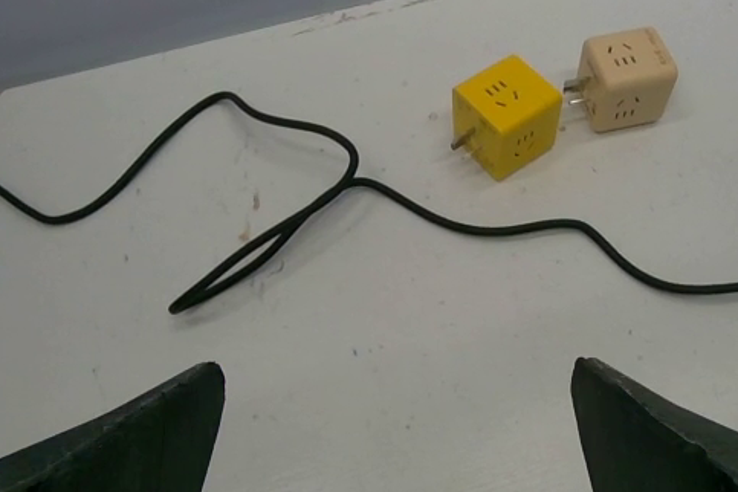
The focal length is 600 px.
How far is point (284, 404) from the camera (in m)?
0.395
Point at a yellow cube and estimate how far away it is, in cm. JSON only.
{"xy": [504, 109], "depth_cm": 42.6}
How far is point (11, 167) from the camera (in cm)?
50.7
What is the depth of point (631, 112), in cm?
46.6
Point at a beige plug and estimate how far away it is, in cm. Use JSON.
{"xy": [624, 83], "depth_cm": 43.9}
